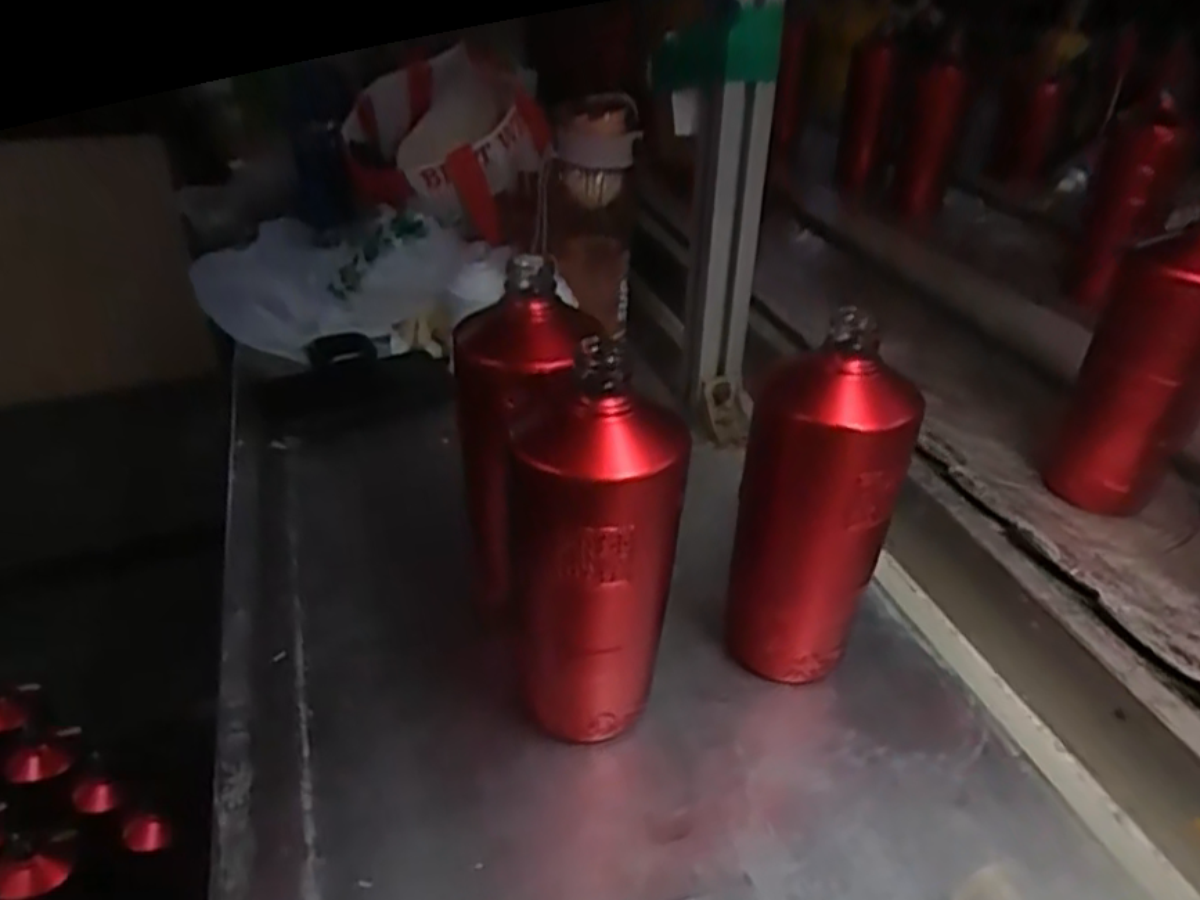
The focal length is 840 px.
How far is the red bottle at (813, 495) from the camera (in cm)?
47.0
